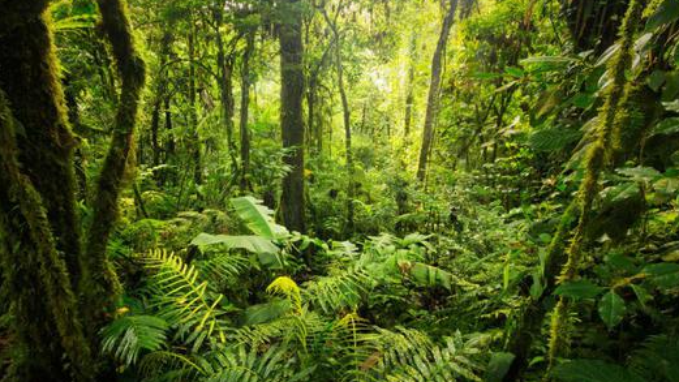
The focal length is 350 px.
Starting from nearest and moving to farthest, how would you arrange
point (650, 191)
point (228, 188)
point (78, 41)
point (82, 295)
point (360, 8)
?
point (650, 191) < point (82, 295) < point (78, 41) < point (228, 188) < point (360, 8)

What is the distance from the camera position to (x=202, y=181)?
5.13 meters

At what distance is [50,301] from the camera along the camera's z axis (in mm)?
1600

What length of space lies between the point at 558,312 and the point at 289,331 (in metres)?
1.58

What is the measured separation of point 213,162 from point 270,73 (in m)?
6.26

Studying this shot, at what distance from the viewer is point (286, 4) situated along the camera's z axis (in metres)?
4.42

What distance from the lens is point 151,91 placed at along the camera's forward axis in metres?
4.27

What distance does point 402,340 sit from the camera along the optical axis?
2.15 meters

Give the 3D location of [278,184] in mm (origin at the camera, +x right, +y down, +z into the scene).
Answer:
(-959, -99, 5280)

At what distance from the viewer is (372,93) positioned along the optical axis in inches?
545

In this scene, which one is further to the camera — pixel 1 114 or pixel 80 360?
pixel 80 360

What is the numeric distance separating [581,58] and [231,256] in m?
2.71

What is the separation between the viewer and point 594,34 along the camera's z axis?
2.16 m

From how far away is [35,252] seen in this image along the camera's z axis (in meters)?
1.56

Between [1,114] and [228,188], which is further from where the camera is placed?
[228,188]

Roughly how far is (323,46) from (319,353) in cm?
646

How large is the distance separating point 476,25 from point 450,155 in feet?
11.7

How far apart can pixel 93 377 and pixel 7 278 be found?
678 mm

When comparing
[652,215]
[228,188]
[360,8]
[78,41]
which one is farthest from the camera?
[360,8]

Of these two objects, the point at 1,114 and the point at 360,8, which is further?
the point at 360,8

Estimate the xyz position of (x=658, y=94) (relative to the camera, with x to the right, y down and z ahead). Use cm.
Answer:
(99, -30, 118)

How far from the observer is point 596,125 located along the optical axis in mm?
1192

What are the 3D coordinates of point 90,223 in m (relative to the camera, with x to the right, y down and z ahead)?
(-1.60, 0.21, 2.10)
